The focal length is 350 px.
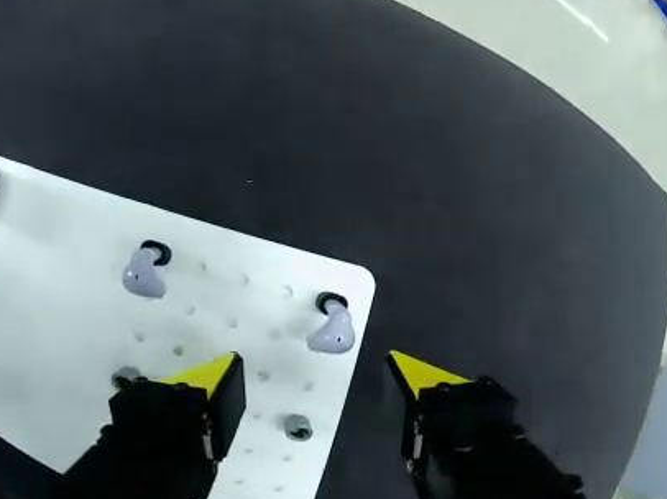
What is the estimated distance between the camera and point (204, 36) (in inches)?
6.32

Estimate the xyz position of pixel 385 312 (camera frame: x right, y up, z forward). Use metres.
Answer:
(0.026, -0.031, 0.169)

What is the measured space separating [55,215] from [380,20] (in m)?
0.222

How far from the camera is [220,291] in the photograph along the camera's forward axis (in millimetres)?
146

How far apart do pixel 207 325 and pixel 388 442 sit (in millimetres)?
111

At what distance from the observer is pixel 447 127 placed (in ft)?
0.623

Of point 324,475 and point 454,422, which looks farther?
point 324,475

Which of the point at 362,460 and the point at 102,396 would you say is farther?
the point at 362,460

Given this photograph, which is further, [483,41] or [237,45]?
[483,41]

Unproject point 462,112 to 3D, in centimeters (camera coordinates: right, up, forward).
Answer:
(8.1, 8.5, 19.4)

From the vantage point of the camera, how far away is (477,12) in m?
0.217

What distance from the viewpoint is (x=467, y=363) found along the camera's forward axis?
0.178 meters

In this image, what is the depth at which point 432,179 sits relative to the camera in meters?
0.183

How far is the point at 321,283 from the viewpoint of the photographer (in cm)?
15.6

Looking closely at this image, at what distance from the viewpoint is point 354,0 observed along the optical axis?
18.6 centimetres

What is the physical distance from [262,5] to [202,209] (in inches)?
5.21

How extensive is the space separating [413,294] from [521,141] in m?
0.134

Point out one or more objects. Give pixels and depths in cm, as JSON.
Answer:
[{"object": "lavender earbud", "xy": [332, 327], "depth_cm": 12.3}]
